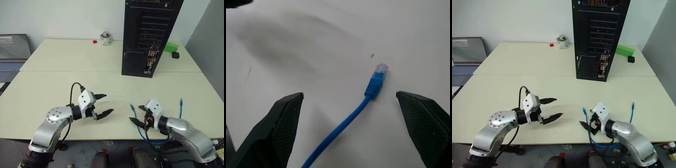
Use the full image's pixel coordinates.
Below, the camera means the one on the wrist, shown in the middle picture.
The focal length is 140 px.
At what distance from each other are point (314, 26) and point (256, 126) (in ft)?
0.60

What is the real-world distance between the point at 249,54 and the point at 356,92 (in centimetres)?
16.8

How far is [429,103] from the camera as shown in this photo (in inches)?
2.83

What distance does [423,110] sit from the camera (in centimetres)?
7.1

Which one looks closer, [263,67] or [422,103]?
[422,103]

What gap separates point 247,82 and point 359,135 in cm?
14.7

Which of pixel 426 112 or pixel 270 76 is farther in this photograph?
pixel 270 76

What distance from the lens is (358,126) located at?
110 mm

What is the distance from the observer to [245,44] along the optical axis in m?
0.22

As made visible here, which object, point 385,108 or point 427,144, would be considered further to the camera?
point 385,108

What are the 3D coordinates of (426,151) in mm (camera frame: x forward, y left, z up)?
(69, -45, -34)

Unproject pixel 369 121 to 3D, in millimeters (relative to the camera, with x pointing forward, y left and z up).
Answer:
(112, -27, -30)

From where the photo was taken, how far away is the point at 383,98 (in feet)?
0.41

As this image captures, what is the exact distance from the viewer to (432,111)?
6.7cm

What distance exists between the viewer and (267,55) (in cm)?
19.0

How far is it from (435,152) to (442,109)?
0.02 m

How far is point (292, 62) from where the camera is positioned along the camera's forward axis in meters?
0.17
